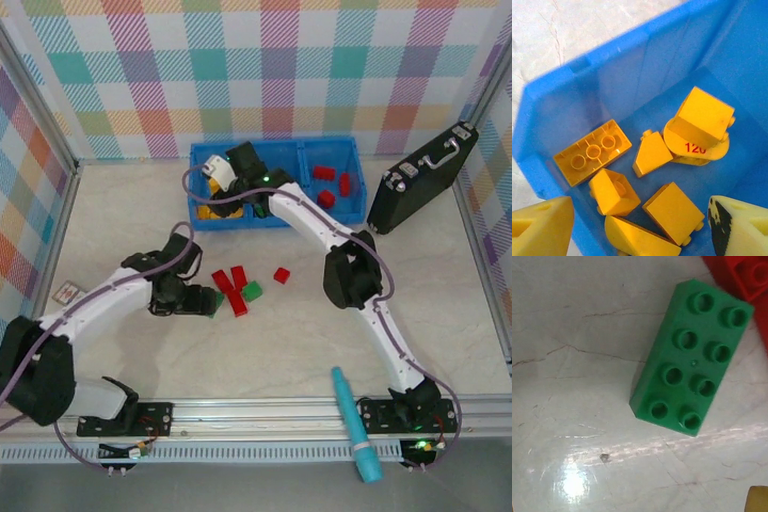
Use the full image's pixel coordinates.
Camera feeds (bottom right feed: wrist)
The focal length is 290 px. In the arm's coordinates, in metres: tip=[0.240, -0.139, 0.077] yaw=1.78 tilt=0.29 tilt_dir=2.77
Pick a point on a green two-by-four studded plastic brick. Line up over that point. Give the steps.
Green two-by-four studded plastic brick: pixel (692, 357)
Where the gripper would land: (608, 436)
Gap right in the image ≈ 0.035 m
Gap up in the image ≈ 0.042 m
Image right, in the arm's axes = (cos(yaw), sin(yaw)) = (cos(1.78), sin(1.78)) = (-0.208, 0.978)
Image up, in the arm's axes = (-sin(yaw), cos(yaw)) = (-0.978, -0.208)
Move = gap right * image right + gap up * image up = 0.035 * (-0.208, 0.978) + 0.042 * (-0.978, -0.208) = (-0.048, 0.025) m
Target = tip + move = (0.240, -0.139) + (-0.048, 0.025) = (0.192, -0.114) m
Distance to move = sqrt((-0.048)^2 + 0.025^2) = 0.054 m
Lined up already (within 0.02 m)? 0.054 >= 0.02, so no
